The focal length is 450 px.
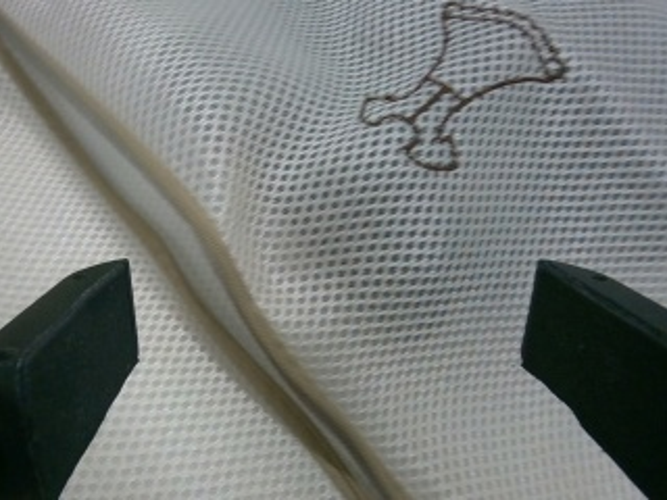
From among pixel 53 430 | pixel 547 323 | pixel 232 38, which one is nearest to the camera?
pixel 53 430

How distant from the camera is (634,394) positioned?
0.074 meters

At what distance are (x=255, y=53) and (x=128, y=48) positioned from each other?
45 mm

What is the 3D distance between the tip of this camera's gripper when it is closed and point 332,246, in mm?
35

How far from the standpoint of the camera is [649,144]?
17.9 cm

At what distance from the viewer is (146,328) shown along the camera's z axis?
160mm

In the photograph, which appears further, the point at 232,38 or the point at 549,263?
the point at 232,38

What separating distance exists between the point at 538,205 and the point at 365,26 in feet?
0.317

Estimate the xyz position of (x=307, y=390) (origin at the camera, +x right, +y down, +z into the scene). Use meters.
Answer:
(-0.009, 0.045, 0.145)

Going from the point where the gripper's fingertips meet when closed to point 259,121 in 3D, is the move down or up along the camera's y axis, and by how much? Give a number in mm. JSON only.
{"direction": "up", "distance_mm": 49}

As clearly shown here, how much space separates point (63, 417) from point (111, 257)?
0.116 metres

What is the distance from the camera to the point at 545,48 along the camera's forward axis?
0.173 meters

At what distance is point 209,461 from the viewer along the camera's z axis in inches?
5.73

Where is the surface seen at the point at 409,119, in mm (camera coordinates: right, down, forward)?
(25, -44, 156)

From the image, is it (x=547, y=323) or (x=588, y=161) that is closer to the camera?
(x=547, y=323)

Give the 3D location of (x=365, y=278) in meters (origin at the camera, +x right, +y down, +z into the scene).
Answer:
(0.010, 0.009, 0.149)

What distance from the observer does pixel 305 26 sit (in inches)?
7.36

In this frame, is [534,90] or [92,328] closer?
[92,328]

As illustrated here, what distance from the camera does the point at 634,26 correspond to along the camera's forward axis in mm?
190

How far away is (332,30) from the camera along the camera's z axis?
186mm

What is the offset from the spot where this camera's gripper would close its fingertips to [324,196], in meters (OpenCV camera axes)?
(-0.001, -0.024, 0.034)

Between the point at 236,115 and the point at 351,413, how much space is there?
4.09 inches

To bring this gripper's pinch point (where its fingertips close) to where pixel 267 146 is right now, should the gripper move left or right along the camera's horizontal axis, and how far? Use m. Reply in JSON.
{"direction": "left", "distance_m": 0.020}

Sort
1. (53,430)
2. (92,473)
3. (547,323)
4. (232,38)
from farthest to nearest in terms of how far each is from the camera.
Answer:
(232,38), (92,473), (547,323), (53,430)

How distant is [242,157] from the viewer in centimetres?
14.3

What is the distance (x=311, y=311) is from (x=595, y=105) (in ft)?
0.424

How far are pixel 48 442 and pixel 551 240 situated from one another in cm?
16.3
